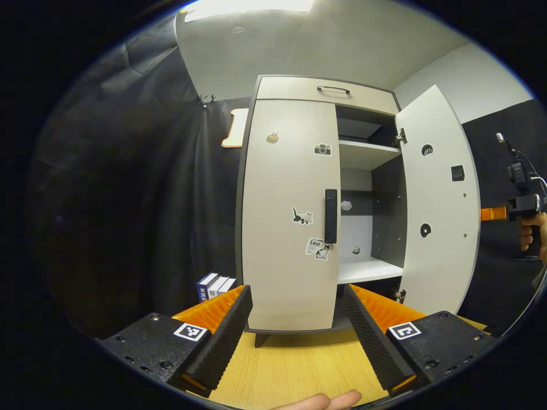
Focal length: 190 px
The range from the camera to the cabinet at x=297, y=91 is 473 mm.
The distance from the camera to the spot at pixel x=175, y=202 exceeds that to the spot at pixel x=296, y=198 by 343 mm.
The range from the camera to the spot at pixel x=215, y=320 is 88 mm.
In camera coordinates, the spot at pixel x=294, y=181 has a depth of 441 mm.
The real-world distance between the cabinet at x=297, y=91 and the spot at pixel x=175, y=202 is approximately 733 mm.
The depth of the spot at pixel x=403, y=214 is 495 mm.
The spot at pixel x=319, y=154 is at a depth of 445 mm.
